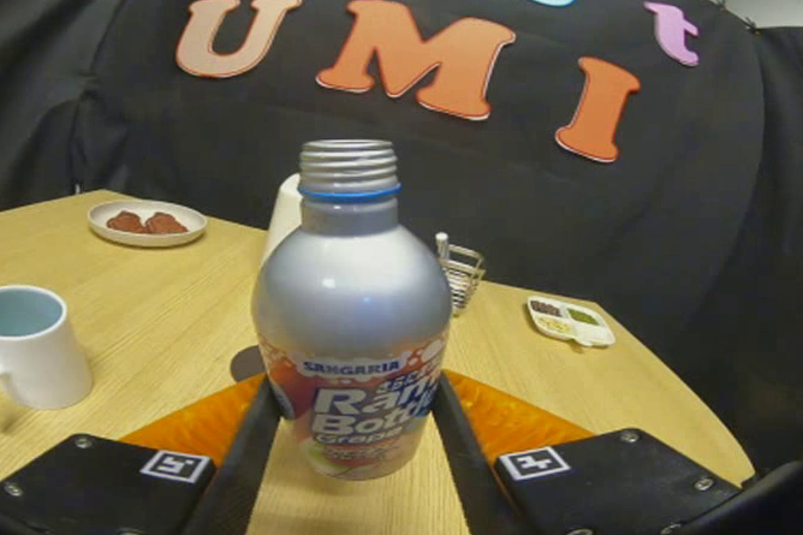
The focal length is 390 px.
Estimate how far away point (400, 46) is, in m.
0.77
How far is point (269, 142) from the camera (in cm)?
88.7
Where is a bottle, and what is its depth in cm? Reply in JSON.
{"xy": [352, 295], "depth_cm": 10.3}
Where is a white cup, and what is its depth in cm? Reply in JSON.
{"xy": [31, 321], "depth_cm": 22.7}
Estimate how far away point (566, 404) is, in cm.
39.8
